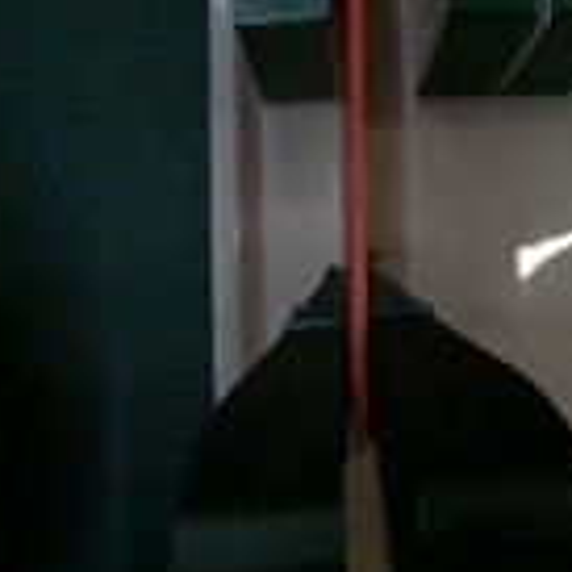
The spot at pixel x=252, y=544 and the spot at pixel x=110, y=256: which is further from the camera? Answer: spot at pixel x=110, y=256
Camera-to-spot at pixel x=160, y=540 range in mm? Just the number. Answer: 162
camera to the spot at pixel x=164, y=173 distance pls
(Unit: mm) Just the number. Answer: 169
